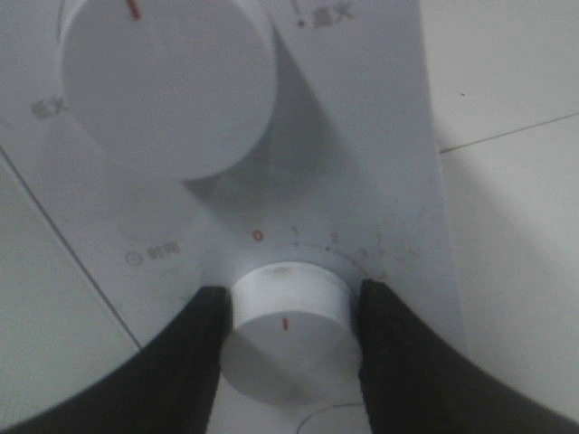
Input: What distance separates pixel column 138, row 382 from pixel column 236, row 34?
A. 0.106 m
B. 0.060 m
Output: B
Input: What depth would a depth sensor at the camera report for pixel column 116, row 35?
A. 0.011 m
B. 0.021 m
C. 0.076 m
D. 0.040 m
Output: C
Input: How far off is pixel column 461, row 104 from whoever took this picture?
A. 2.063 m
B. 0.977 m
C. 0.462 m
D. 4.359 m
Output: C
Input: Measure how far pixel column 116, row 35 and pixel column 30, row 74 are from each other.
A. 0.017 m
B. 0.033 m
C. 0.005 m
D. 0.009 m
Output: B
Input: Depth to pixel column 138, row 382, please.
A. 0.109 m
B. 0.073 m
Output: B
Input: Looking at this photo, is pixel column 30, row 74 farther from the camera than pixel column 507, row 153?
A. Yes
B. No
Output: B
